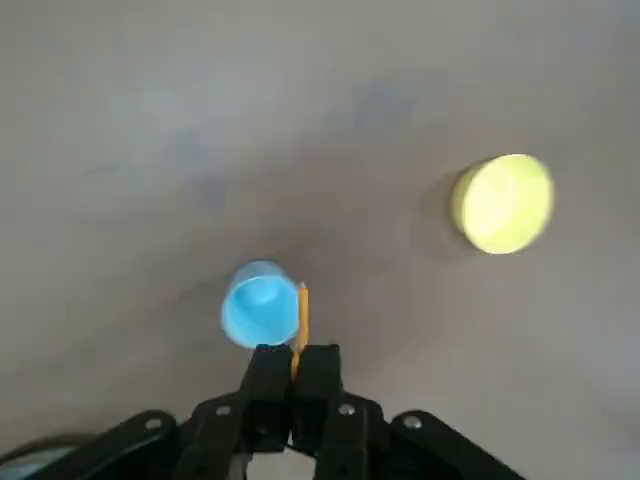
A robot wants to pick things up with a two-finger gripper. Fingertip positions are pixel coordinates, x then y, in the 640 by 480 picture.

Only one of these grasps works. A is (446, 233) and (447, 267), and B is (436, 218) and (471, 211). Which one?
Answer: B

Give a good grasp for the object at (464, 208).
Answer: [[491, 176], [492, 142]]

